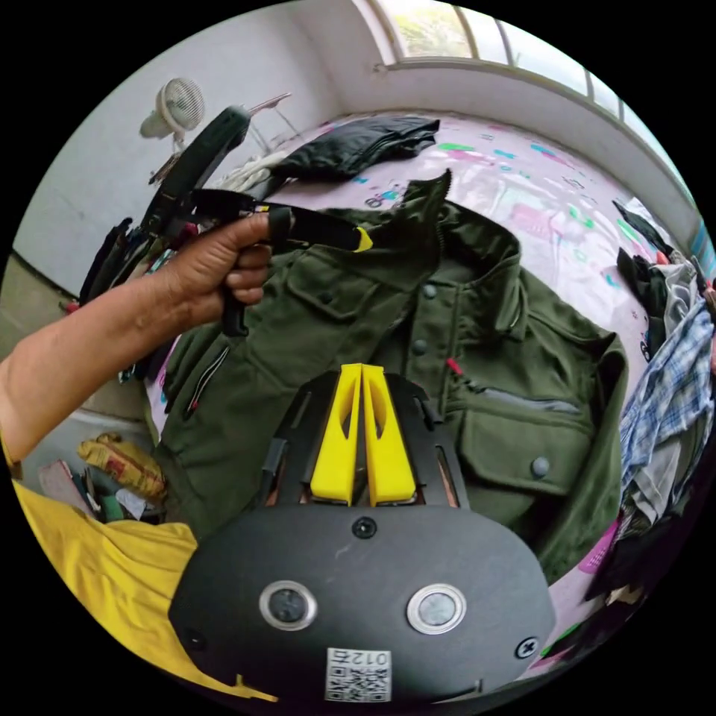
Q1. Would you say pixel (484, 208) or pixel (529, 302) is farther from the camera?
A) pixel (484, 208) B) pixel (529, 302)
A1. A) pixel (484, 208)

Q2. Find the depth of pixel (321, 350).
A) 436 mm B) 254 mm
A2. B) 254 mm

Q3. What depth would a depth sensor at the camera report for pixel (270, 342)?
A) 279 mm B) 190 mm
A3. A) 279 mm

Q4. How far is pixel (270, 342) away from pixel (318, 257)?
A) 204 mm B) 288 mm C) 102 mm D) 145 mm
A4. D) 145 mm

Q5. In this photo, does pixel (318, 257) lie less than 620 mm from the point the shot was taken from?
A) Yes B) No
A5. A) Yes

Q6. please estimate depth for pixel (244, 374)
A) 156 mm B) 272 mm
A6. B) 272 mm

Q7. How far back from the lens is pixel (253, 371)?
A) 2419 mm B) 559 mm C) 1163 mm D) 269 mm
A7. D) 269 mm

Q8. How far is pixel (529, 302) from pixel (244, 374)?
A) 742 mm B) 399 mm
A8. B) 399 mm

